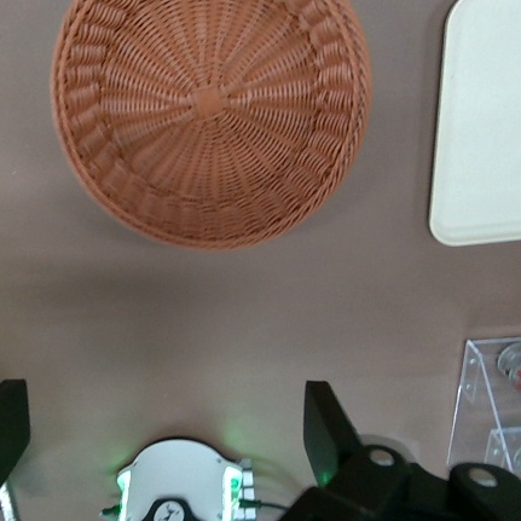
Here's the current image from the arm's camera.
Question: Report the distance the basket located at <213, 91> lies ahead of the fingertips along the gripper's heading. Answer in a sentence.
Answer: The basket located at <213, 91> lies ahead of the gripper tips, along the gripper axis, by 32.8 centimeters.

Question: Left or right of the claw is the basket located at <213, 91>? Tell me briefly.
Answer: The basket located at <213, 91> lies to the gripper's right.

